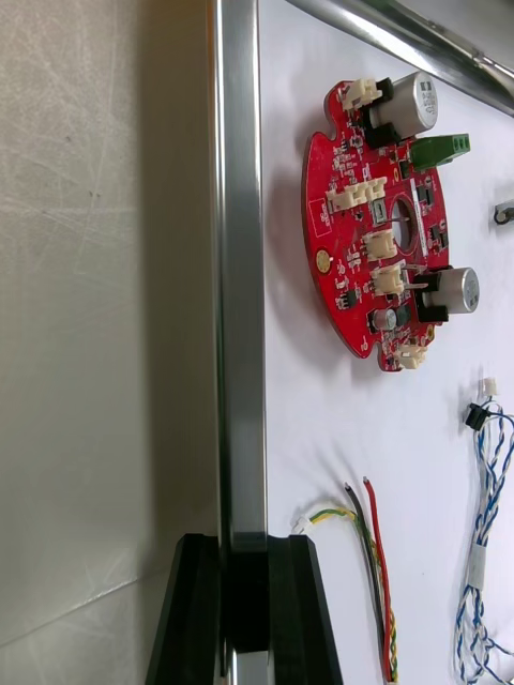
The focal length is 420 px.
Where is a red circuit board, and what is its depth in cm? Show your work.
Position in the image: (371, 214)
Endpoints: (379, 81), (398, 370)
Span in pixels = √((398 − 379)² + (370 − 81)²) = 290 px
Actual span ≈ 10.0 cm
Distance = focal length × actual span / span in pixels = 420 × 10.0 / 290 = 14.5 cm
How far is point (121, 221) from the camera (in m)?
0.100
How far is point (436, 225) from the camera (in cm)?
17.1
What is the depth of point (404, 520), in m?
0.178
